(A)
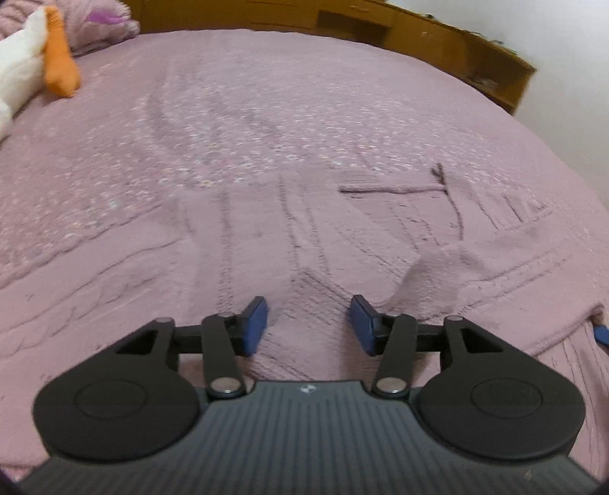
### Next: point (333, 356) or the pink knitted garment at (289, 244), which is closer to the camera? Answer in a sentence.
It looks like point (333, 356) is nearer.

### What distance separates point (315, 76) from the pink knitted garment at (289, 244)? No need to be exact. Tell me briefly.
About 0.48 m apart.

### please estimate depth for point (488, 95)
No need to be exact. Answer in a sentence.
I'd say 1.88 m.

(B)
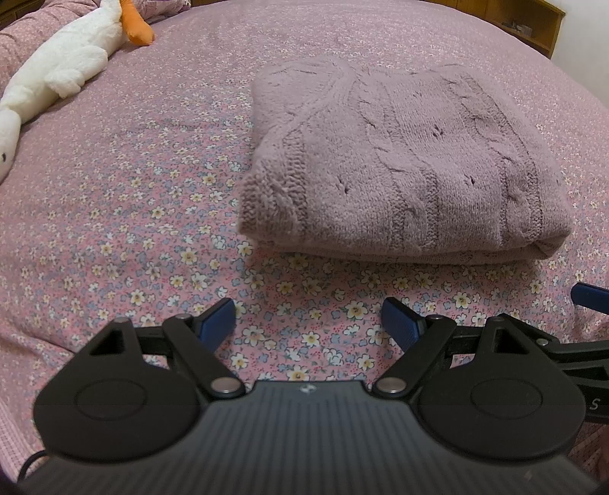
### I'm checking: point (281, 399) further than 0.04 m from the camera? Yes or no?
Yes.

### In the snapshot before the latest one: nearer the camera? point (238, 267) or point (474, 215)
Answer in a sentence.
Point (238, 267) is in front.

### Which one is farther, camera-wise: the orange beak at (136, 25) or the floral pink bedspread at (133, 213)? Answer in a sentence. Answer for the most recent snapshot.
The orange beak sits farther back.

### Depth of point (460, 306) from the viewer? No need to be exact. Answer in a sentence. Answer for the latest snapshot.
That's 0.14 m.

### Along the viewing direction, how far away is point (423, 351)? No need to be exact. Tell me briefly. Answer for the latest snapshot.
0.07 m.

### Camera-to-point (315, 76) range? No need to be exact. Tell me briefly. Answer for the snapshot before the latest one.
Roughly 0.53 m from the viewpoint.

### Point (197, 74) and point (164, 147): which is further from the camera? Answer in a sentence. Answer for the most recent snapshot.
I think point (197, 74).

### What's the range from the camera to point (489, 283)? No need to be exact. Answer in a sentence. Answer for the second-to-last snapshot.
The camera is 0.20 m from point (489, 283).

